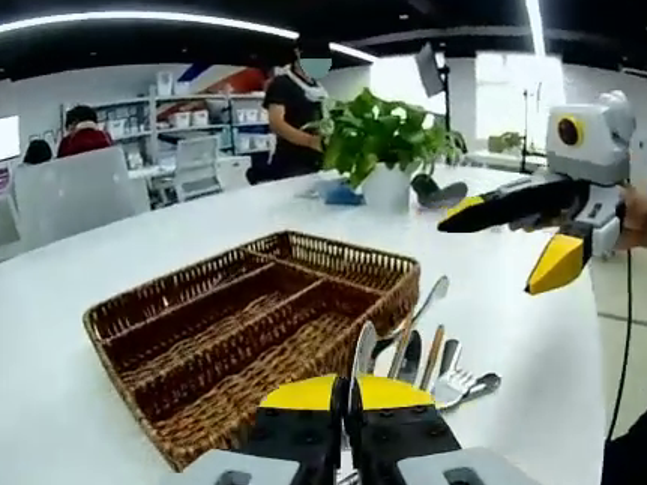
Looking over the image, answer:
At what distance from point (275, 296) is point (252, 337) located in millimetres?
119

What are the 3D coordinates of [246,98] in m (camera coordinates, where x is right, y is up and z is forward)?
(-1.264, 2.349, 4.722)

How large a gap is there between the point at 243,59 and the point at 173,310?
18.465 ft

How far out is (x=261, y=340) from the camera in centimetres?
29.8

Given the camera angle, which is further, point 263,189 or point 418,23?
point 418,23

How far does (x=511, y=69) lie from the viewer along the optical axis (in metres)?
4.081

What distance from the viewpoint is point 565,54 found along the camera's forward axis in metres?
3.297

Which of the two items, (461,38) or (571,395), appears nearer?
(571,395)

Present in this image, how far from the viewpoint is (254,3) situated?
118.12 inches

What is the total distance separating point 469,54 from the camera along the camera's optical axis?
445.6 cm

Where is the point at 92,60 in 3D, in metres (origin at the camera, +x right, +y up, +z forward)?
(-3.388, 2.619, 3.120)

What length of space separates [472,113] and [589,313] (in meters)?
5.529

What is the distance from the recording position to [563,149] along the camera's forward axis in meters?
0.202

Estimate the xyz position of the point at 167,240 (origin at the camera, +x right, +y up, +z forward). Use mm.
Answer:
(-354, 3, 659)

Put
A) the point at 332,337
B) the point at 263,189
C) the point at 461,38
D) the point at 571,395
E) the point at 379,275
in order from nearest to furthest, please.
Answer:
the point at 571,395
the point at 332,337
the point at 379,275
the point at 263,189
the point at 461,38

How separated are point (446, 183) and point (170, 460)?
1.226m

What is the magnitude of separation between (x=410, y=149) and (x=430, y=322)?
47.7 cm

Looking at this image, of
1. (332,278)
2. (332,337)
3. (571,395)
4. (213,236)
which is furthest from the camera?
(213,236)

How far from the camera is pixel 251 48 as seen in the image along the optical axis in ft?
15.298

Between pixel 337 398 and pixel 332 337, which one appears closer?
pixel 337 398

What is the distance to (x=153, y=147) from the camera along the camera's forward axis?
4.051 meters

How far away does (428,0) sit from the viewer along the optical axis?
2997 mm

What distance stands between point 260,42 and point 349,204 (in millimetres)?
5018
